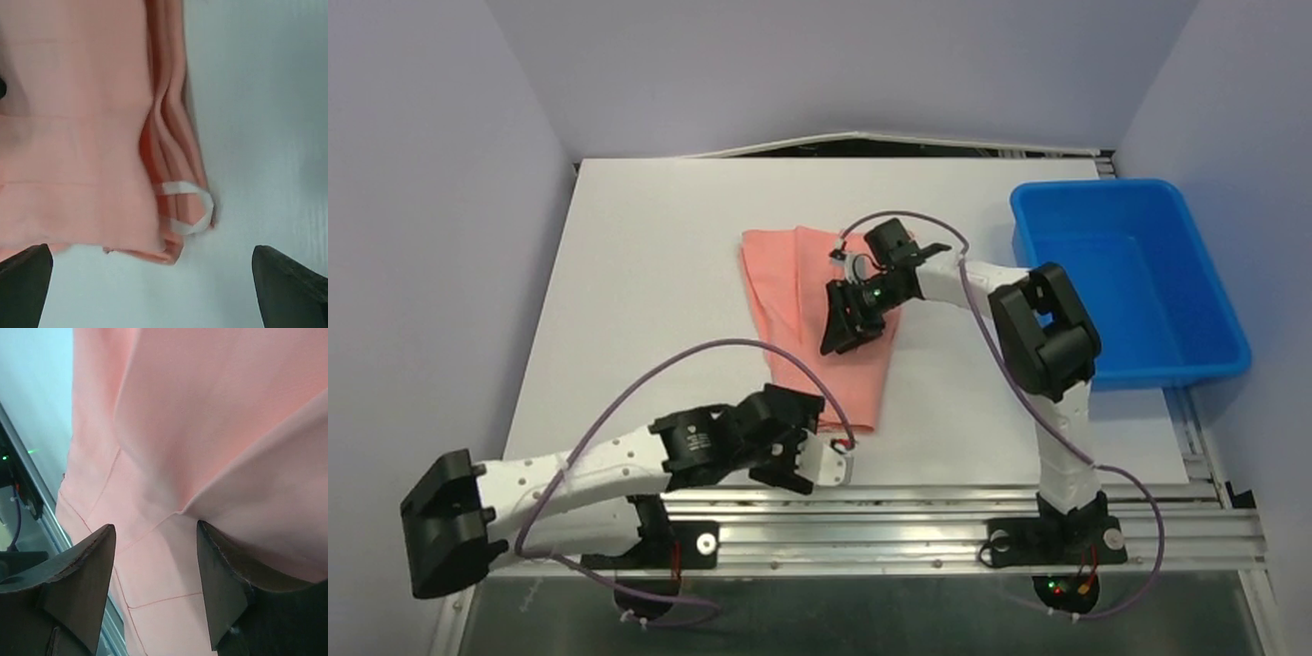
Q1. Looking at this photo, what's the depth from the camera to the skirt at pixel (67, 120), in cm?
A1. 22.5 cm

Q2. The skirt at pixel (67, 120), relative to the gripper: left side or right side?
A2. left

